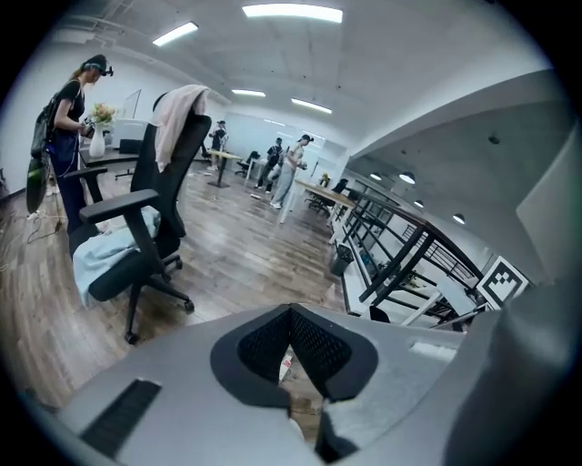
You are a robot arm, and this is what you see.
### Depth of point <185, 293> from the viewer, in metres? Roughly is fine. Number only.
0.8

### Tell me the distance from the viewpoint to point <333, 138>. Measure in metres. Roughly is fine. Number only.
4.0

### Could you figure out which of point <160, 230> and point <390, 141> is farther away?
point <390, 141>

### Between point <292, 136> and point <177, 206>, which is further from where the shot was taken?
point <292, 136>

